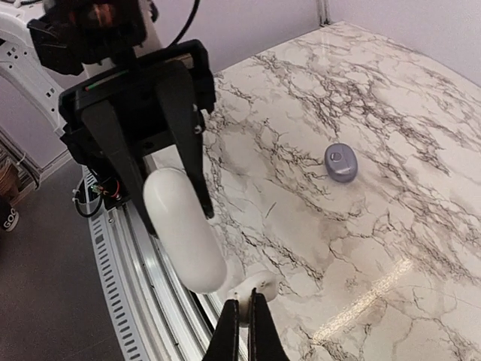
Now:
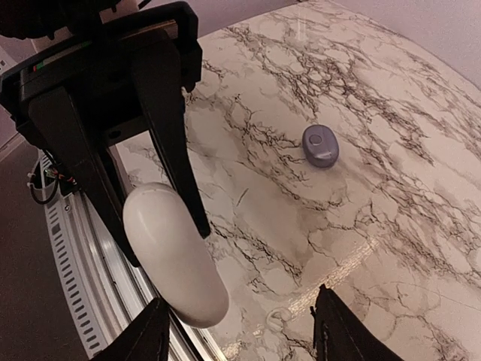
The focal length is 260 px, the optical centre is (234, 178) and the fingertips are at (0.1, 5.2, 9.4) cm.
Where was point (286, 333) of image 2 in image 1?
[307, 332]
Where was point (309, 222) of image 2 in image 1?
[330, 231]
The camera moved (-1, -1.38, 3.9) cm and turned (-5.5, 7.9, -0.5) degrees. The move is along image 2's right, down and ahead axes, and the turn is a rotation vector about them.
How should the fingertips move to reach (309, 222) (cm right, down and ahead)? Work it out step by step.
Match in image 1: (330, 231)
Lens distortion: too large to triangulate
Depth by eye ≈ 30.1 cm
Right of the camera ≈ 9.0 cm
Down from the camera ≈ 5.2 cm
Offset = (right, down, depth) - fingertips = (9.0, 5.2, 30.1) - (0.1, 5.2, 9.4) = (8.9, 0.0, 20.7) cm
Would the fingertips close on that exact spot? no
